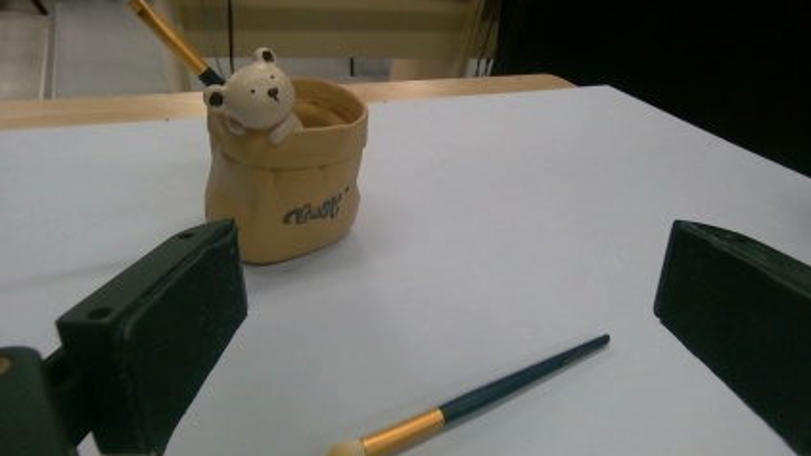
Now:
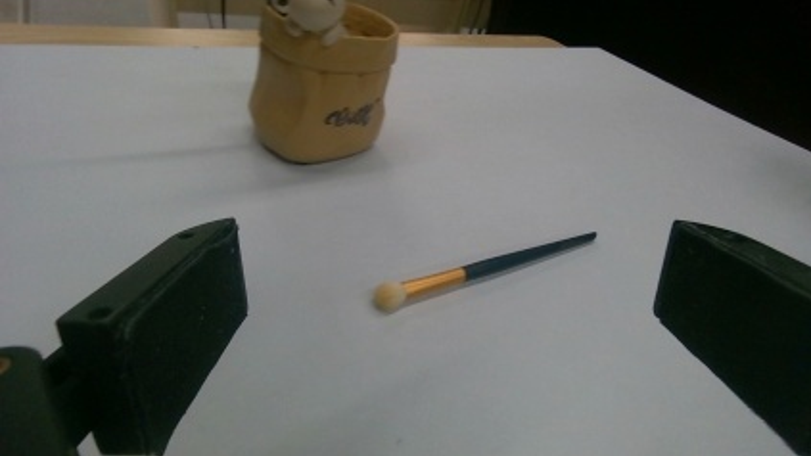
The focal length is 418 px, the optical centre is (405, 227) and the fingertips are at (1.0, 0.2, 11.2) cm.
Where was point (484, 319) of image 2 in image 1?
out of view
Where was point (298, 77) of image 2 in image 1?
[247, 176]
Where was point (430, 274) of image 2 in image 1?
[399, 422]
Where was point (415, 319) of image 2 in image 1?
out of view
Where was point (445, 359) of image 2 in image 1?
out of view
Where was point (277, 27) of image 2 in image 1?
[220, 123]
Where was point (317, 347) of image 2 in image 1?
out of view
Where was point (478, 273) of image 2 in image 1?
[460, 413]
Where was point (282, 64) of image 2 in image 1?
[229, 161]
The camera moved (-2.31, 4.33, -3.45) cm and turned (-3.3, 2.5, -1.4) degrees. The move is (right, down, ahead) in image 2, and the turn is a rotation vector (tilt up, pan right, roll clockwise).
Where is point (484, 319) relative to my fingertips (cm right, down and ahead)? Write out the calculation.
Same point in image 1: out of view, so can't triangulate
Depth ≈ 19.5 cm
Right of the camera = (x - centre x) · depth / focal length = (484 - 405) · 19.5 / 418 = 3.7 cm
Down from the camera = (y - centre y) · depth / focal length = (319 - 227) · 19.5 / 418 = 4.3 cm
Offset = (right, down, depth) - fingertips = (3.7, 4.3, 19.5) - (1.0, 0.2, 11.2) = (2.7, 4.1, 8.3) cm
Would the fingertips close on that exact spot? no
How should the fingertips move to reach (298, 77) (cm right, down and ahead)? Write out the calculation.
Same point in image 1: (247, 176)
Lens distortion: small
With the camera's turn undone = (247, 176) rotated by (3.3, -2.5, 1.4) degrees = (226, 146)
Parallax in x = 226 - 298 = -72 px
Pixels from centre = 226 - 405 = -179 px
Depth = (focal length · move right - pixels from centre · move ahead) / parallax = (418 · (-2.31) - (-179) · (-3.45)) / (-72) = (-965.58 - 617.55) / (-72) = -1583.13 / (-72) = 22.0 cm
Right of the camera = (x - centre x) · depth / focal length = (298 - 405) · 22.0 / 418 = -5.6 cm
Down from the camera = (y - centre y) · depth / focal length = (77 - 227) · 22.0 / 418 = -7.9 cm
Offset = (right, down, depth) - fingertips = (-5.6, -7.9, 22.0) - (1.0, 0.2, 11.2) = (-6.6, -8.1, 10.8) cm
Would the fingertips close on that exact spot? no
